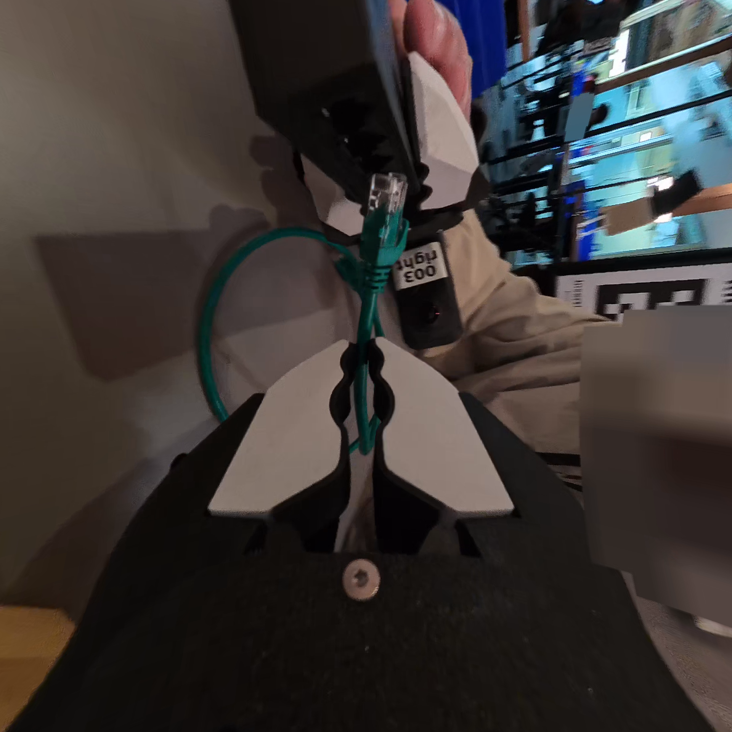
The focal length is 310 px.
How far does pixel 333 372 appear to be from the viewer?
0.340 ft

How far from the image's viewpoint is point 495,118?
3551mm

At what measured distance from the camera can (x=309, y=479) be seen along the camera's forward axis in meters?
0.068

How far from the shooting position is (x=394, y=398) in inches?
3.65

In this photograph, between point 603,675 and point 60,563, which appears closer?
point 603,675

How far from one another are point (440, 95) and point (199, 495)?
123 mm

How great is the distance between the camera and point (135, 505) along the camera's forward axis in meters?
0.157

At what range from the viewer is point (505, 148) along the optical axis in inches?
156.17

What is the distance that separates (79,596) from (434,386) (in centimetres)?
18.6

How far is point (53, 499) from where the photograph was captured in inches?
5.17

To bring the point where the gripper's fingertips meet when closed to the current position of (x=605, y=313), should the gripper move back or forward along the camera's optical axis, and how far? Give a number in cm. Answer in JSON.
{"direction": "forward", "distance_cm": 46.7}

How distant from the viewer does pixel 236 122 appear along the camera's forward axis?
194 millimetres

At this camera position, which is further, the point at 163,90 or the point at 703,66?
the point at 703,66

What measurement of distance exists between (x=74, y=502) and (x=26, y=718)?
13.1cm

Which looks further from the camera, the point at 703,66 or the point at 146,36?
the point at 703,66

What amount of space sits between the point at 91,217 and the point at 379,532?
1.119 feet

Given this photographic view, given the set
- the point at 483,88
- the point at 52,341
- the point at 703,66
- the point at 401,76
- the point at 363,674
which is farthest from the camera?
the point at 703,66

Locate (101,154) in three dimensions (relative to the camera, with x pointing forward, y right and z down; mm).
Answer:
(140, -120, -96)

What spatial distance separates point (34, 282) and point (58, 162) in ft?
0.170

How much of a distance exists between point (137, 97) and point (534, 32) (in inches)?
73.05

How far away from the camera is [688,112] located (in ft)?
13.696

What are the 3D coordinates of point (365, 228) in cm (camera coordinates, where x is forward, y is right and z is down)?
(10.6, 0.0, -4.8)

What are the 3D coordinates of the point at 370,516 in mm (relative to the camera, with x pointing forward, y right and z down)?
(356, 5, 174)

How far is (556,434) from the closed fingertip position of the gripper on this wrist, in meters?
0.405

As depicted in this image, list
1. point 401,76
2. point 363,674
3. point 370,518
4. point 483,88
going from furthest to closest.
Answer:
point 483,88 → point 370,518 → point 401,76 → point 363,674

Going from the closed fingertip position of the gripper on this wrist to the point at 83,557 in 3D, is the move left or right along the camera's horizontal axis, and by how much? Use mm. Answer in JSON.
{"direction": "left", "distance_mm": 128}

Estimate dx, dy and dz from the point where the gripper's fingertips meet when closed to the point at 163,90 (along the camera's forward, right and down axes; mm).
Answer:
(16, -103, -132)
